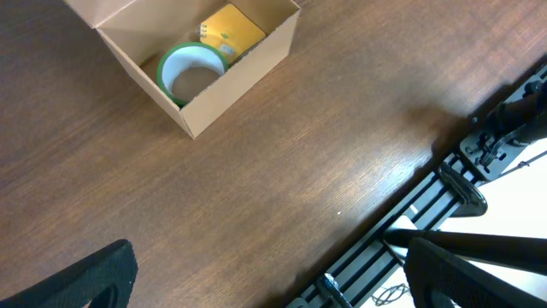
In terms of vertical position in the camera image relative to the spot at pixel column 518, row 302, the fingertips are further up.
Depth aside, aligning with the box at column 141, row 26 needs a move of 16.4cm left and 6.5cm up.
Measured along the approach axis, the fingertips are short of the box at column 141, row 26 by 30.3cm.
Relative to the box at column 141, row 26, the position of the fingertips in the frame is lower.
